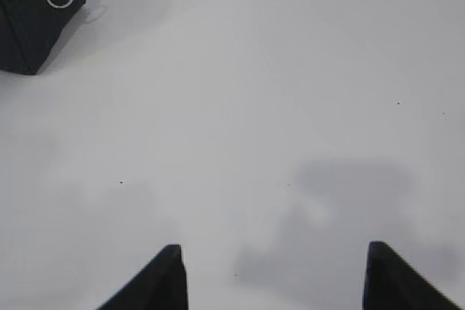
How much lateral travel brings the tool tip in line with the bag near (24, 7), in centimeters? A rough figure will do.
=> My estimate is 22 centimeters left.
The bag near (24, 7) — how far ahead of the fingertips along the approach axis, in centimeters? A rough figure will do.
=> 36 centimeters ahead.
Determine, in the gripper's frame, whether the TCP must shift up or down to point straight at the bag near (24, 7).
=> It's up.
